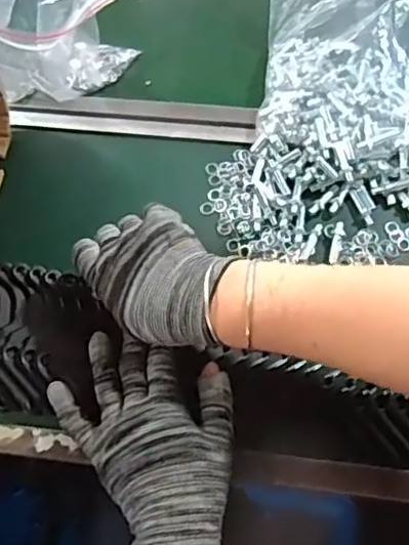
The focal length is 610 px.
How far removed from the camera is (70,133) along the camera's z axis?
585 mm

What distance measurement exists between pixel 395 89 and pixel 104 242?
30.1 centimetres

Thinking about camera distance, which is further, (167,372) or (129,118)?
(129,118)

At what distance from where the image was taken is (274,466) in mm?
470

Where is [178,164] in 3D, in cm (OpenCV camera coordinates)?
(-2.4, -10.2, 56.6)

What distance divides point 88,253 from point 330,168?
0.223 meters

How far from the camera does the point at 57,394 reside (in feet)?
1.529

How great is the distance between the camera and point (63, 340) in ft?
1.592

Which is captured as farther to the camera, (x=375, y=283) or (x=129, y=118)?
(x=129, y=118)

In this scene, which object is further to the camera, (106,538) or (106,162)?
(106,162)

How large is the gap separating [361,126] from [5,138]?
0.335m

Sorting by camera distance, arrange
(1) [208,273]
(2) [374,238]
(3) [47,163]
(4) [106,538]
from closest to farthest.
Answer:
(1) [208,273], (4) [106,538], (2) [374,238], (3) [47,163]

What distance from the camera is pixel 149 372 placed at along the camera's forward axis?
0.445 meters

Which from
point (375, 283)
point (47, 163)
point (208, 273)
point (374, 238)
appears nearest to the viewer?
point (375, 283)

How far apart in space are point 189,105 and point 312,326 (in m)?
0.308

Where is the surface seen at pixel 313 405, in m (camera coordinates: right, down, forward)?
(0.080, 0.096, 0.468)

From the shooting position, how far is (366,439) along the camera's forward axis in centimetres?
46.1

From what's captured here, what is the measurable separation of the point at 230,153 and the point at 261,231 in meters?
0.085

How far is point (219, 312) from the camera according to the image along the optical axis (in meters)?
0.391

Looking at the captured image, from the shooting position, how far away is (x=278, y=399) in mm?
470

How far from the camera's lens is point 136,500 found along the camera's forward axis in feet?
1.386

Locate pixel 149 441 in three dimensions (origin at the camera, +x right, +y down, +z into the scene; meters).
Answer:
(-0.036, 0.108, 0.418)

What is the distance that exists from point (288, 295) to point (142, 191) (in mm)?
227
